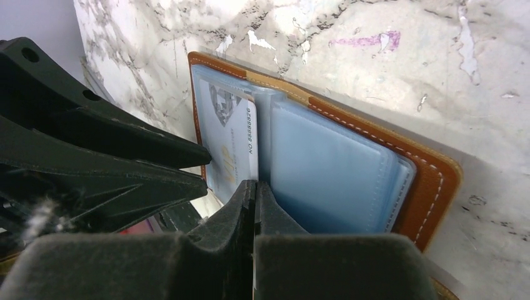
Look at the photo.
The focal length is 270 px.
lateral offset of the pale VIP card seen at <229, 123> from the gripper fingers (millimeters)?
Left: 16 millimeters.
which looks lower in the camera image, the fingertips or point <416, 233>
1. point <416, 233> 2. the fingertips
1. point <416, 233>
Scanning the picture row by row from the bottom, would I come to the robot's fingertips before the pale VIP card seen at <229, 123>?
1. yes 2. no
1. yes
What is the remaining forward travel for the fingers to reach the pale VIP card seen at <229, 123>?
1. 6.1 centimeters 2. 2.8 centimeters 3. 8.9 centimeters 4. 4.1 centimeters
2. 2.8 centimeters
